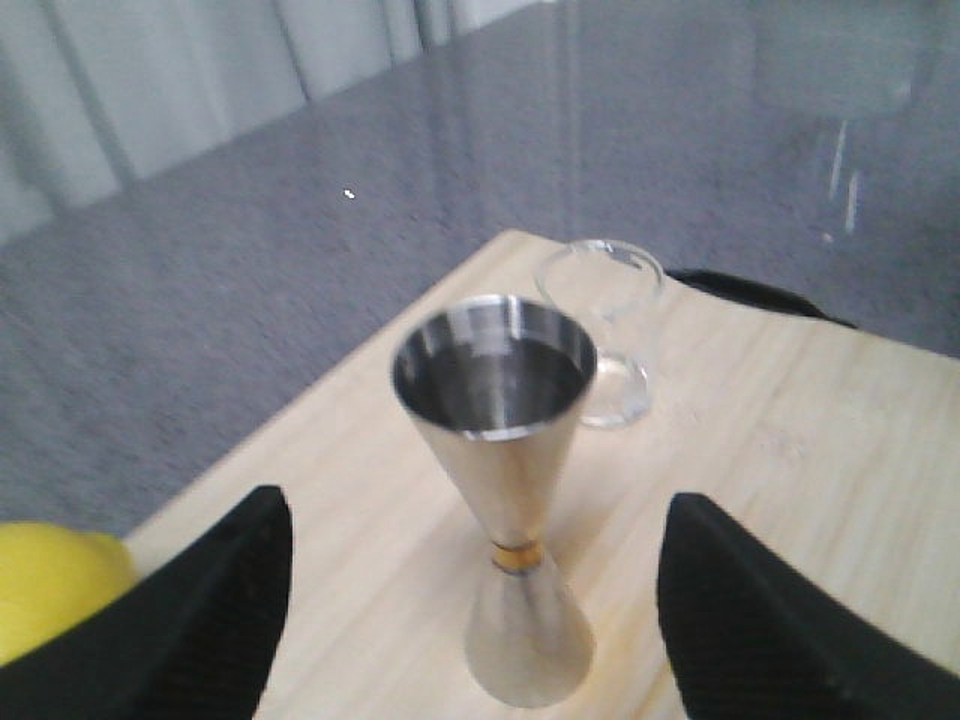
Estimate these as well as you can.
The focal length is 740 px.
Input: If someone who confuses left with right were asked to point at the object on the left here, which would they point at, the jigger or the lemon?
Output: the jigger
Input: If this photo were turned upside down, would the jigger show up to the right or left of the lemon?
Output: left
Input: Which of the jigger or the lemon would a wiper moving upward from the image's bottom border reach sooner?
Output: the lemon
